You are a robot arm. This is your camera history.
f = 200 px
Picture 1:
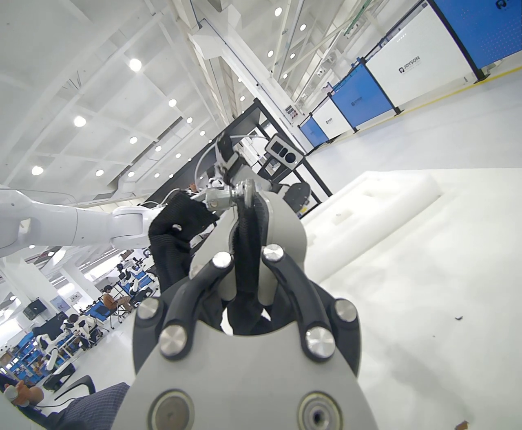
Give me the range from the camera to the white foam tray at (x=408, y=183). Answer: 0.34 meters
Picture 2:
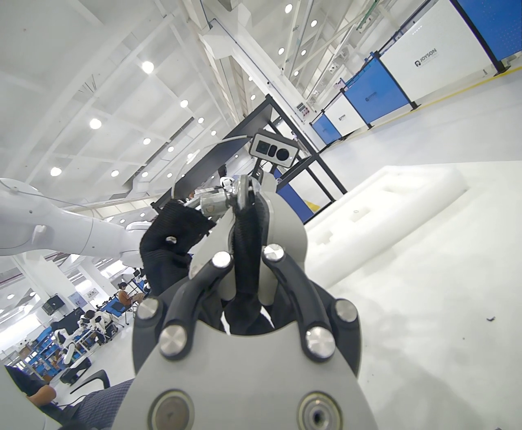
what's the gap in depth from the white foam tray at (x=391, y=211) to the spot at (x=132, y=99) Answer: 3.80 meters
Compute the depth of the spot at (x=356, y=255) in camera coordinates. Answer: 0.32 meters
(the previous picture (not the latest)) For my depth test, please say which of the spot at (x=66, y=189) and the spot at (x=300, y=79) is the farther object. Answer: the spot at (x=300, y=79)
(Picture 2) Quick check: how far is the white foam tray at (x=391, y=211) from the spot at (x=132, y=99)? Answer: 5.22 meters
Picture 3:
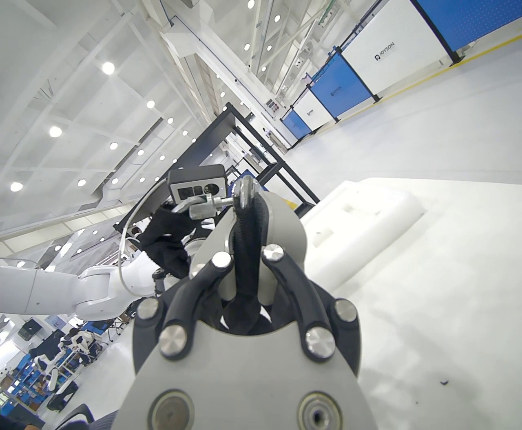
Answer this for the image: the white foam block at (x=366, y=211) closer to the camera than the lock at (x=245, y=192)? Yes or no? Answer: no
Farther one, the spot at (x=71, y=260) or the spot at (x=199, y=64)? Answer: the spot at (x=71, y=260)
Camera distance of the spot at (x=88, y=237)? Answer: 5.85 meters
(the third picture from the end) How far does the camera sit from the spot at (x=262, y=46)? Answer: 5.00 meters
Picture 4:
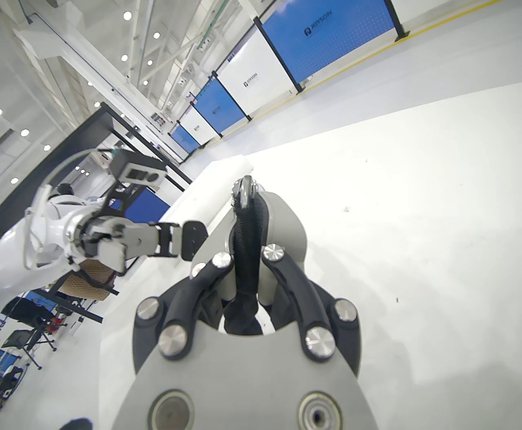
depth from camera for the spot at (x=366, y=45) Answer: 2.13 meters
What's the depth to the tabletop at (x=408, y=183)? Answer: 0.19 meters
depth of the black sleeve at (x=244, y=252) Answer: 0.10 meters
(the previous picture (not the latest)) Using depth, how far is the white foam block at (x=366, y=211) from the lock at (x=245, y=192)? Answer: 0.32 meters
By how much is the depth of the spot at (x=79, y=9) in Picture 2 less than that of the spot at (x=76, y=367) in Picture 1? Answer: 1.36 meters
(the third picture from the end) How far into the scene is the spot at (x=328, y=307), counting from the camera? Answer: 0.07 meters
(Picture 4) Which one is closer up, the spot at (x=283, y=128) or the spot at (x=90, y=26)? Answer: the spot at (x=283, y=128)
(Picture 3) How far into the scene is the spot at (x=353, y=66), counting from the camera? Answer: 3.08 meters
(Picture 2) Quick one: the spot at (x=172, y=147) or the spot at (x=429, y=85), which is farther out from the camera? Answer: the spot at (x=172, y=147)
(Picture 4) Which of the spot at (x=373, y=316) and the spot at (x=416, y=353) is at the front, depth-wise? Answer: the spot at (x=416, y=353)
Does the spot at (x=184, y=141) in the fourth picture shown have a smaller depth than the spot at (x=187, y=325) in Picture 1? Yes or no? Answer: no
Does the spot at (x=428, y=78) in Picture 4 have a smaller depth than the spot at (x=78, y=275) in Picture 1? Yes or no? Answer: yes
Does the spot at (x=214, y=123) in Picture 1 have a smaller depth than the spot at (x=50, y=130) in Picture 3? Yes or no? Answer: no
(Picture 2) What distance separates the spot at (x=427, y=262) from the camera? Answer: 0.24 meters
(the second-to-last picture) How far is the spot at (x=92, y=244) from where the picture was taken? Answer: 5.92 meters
